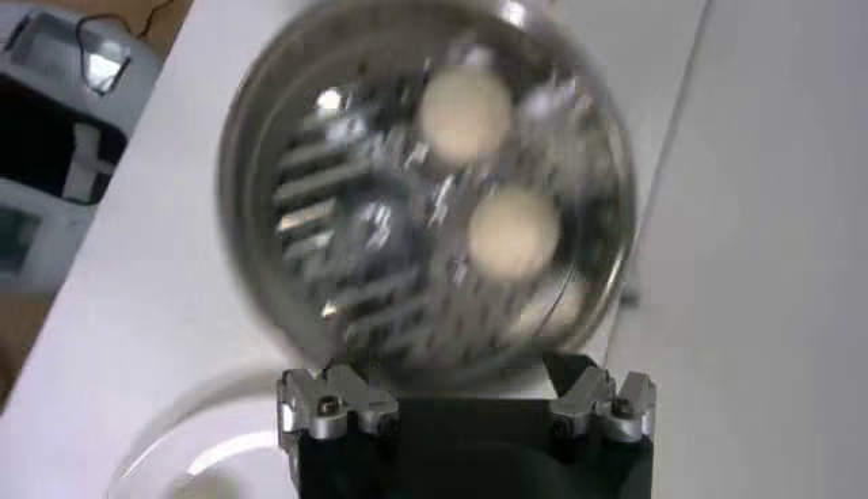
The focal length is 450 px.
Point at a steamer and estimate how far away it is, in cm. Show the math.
Location: (312, 204)
Edges: (219, 194), (635, 194)
Span in the image = 635 - 219 = 416 px
Real span ~ 30.1 cm
Distance from the camera = focal length * real span / span in the image = 450 * 30.1 / 416 = 32.6 cm
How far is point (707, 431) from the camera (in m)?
0.52
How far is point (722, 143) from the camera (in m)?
0.55
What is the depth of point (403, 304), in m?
0.37
